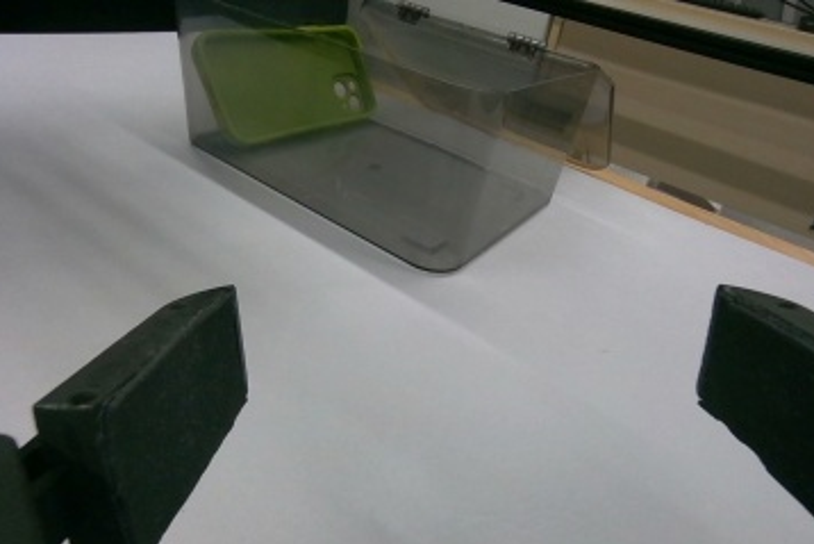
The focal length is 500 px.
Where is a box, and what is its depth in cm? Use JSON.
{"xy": [408, 119], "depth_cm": 23.2}
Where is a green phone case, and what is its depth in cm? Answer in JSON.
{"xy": [283, 76], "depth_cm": 26.6}
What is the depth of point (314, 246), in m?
0.269
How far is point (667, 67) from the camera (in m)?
1.259
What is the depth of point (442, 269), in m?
0.266
